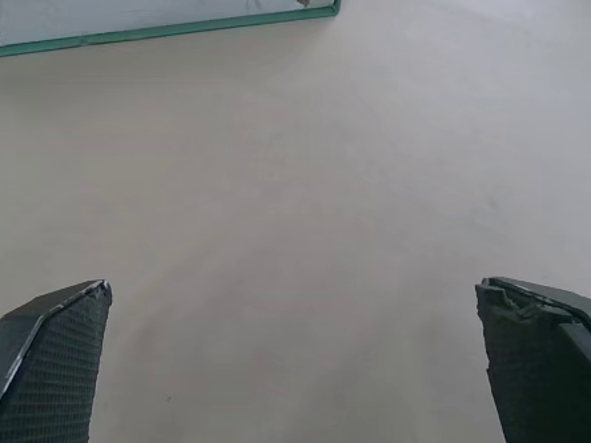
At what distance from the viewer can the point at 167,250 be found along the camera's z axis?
0.14 meters

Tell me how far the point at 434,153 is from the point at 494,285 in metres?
0.09

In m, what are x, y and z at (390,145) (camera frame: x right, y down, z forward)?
(0.031, -0.025, 0.180)

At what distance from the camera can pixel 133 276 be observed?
0.450 feet

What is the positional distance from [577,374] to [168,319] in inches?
3.51

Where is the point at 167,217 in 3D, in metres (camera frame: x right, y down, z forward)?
(-0.038, -0.001, 0.153)

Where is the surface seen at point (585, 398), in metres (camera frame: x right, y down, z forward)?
(0.038, 0.023, 0.070)

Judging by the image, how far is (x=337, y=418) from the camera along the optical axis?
0.11m

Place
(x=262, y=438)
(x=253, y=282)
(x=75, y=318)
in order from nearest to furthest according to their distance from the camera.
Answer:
(x=75, y=318) < (x=262, y=438) < (x=253, y=282)

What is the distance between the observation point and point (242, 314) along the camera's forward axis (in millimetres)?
131

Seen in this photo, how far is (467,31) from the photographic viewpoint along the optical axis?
23.3 cm

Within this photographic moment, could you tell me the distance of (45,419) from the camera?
0.216 feet

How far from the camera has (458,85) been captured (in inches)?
8.09

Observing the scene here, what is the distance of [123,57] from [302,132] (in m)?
0.09

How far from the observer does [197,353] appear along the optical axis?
0.12 meters

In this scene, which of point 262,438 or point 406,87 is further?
point 406,87

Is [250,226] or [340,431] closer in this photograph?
[340,431]

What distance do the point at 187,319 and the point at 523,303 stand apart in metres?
0.08

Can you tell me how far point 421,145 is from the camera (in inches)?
7.11

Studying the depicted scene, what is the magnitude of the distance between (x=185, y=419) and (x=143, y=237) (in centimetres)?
5.8

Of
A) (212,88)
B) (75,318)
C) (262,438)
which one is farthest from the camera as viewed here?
(212,88)

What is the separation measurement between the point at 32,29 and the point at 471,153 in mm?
182
